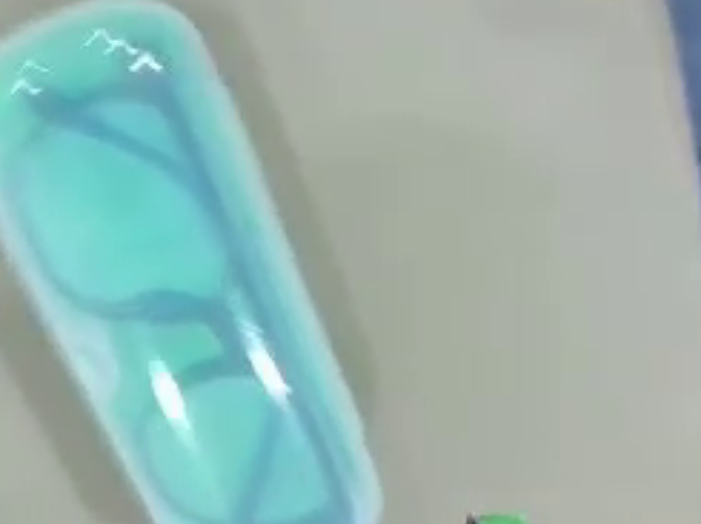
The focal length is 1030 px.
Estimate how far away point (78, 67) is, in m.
0.23
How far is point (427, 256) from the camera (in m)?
0.28
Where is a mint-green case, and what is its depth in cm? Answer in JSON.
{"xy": [158, 322], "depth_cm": 25.0}
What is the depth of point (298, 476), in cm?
26.9
